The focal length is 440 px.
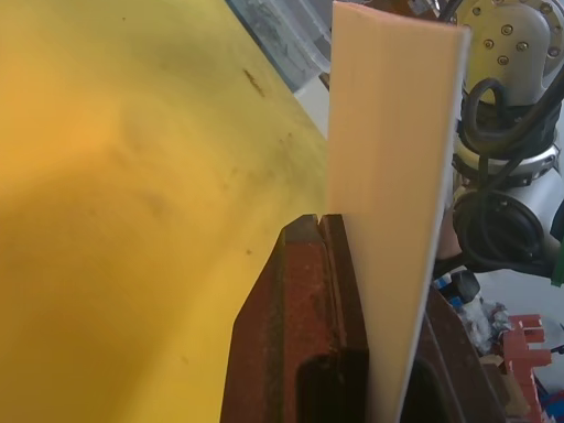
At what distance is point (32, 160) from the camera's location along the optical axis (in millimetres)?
153

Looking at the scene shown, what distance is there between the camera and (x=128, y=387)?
0.440 feet

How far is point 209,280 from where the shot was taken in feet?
0.62

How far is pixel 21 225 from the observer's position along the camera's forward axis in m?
0.14

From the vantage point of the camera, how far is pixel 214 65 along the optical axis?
1.042ft

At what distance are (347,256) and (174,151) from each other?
0.548 ft

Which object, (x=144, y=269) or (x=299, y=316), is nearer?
(x=299, y=316)

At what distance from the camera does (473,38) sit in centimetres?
22.7

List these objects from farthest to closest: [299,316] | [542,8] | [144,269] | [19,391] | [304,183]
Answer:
[304,183]
[542,8]
[144,269]
[19,391]
[299,316]

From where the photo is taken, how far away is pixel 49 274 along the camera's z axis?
5.26 inches

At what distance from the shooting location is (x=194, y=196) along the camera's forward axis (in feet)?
0.70

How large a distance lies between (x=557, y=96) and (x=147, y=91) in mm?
190

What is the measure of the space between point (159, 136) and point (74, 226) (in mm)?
80

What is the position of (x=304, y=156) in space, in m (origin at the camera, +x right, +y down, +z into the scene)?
(0.019, -0.045, 0.362)

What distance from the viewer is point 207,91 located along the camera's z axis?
28.6 cm

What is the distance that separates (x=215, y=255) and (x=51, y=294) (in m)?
0.08

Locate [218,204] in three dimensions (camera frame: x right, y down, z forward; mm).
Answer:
(-32, -4, 225)

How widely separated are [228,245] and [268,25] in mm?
312

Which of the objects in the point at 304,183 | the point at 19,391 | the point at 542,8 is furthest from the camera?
the point at 304,183

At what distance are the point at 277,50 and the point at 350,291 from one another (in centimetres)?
42.9

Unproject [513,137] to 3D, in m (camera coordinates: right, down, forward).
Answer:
(0.102, -0.033, 0.187)

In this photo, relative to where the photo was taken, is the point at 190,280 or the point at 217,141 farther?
the point at 217,141
